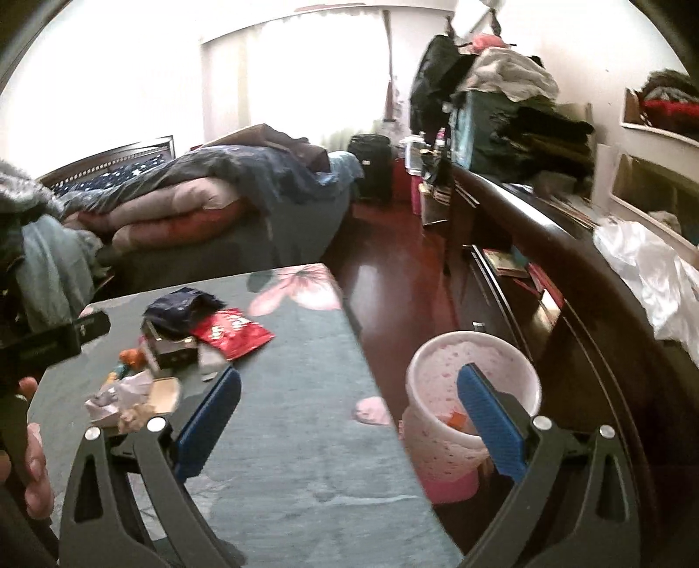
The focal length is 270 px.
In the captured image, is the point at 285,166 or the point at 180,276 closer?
the point at 180,276

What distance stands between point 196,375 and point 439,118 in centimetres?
167.9

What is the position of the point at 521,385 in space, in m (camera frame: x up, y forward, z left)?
(-0.164, 0.374, -0.294)

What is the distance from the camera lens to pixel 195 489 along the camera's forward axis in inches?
6.19

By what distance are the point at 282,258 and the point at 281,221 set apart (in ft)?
0.406

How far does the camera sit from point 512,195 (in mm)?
562

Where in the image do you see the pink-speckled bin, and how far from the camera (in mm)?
[437,433], 303 mm

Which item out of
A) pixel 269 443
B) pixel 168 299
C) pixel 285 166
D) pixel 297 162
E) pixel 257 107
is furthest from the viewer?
pixel 257 107

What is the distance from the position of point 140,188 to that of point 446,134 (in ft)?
5.453

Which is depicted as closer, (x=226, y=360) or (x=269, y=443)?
(x=269, y=443)

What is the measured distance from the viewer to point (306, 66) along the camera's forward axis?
2.272m

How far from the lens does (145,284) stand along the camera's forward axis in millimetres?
720

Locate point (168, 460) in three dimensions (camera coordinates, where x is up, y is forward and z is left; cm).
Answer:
(-4.6, 4.9, 4.9)

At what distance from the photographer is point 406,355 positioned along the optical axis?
1047mm

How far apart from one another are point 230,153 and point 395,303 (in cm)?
102.5

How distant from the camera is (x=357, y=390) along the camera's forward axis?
26.3 cm

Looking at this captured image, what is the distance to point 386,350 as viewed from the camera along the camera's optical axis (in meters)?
1.080

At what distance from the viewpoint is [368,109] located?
8.286 ft
